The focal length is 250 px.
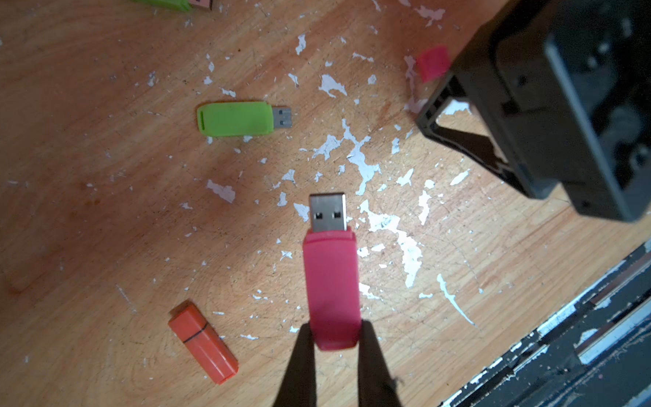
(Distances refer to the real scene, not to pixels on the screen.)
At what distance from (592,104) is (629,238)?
0.215 metres

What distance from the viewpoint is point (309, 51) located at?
153 mm

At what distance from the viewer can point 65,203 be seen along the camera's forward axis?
16.0 cm

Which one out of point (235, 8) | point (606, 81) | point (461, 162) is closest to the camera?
point (606, 81)

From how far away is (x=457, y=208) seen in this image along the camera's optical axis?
0.175 metres

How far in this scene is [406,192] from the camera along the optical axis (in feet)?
0.560

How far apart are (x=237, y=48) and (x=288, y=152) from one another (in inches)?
2.58

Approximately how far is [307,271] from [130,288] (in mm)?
154

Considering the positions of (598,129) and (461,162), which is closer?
(598,129)

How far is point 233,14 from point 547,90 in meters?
0.164

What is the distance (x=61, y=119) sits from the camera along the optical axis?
152mm

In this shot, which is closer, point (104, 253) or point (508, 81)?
point (508, 81)

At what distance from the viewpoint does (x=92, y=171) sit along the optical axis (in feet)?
0.519

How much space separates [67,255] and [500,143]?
0.249 metres

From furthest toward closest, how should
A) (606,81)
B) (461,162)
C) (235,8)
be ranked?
(461,162) > (235,8) > (606,81)

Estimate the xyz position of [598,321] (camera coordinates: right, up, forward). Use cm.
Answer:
(23.6, -9.5, 20.1)

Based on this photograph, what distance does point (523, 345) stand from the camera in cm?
20.0

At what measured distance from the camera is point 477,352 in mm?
194

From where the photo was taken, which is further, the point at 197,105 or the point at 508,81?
the point at 197,105

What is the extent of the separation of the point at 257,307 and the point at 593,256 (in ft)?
0.872

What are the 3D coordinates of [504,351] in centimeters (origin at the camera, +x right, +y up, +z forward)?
(14.6, -11.2, 19.5)

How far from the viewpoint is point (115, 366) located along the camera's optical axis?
179 mm

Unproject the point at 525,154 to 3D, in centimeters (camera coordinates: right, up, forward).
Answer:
(7.8, 1.8, 9.1)
